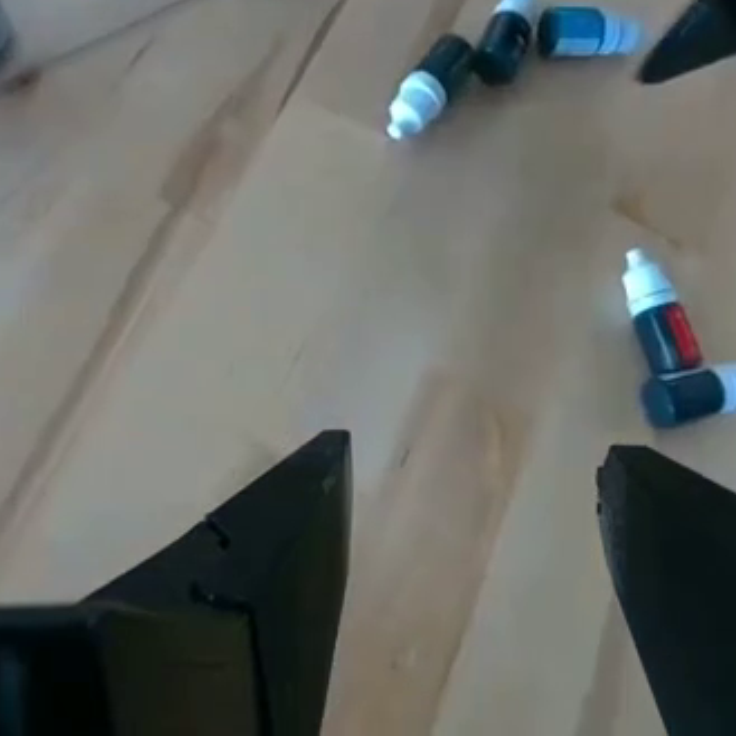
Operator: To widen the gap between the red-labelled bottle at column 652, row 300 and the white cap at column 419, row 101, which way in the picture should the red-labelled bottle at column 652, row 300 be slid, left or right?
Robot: right
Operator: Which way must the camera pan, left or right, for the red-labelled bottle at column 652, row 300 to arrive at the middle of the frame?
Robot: right
